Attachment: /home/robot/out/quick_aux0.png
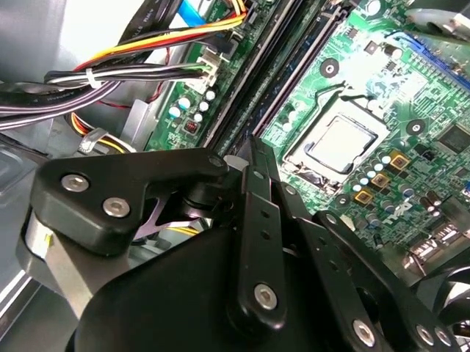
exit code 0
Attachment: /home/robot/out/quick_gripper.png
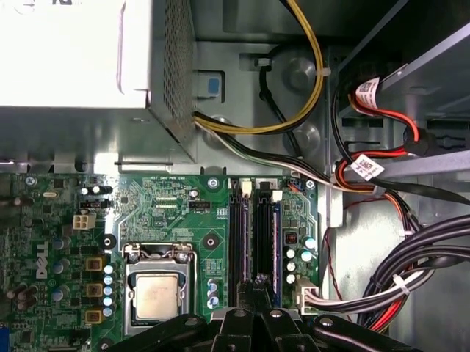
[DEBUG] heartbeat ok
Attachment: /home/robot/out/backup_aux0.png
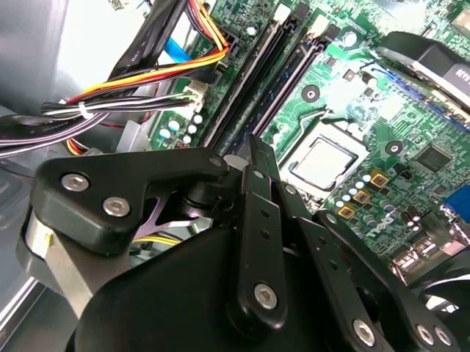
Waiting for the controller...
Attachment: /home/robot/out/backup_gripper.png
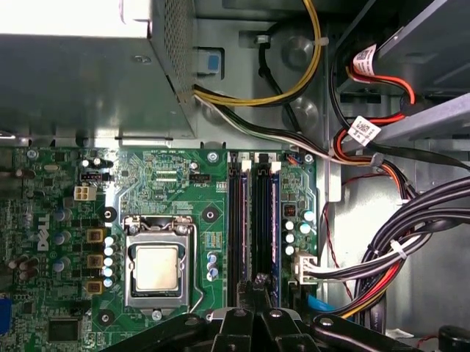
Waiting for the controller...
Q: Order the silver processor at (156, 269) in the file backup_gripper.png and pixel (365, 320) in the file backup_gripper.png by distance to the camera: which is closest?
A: pixel (365, 320) in the file backup_gripper.png
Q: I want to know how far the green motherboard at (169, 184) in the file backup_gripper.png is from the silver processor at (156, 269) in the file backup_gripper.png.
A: 0.06 m
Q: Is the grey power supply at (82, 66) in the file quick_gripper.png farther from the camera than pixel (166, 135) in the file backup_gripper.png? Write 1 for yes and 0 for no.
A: 0
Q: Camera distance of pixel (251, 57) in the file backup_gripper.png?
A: 0.24 m
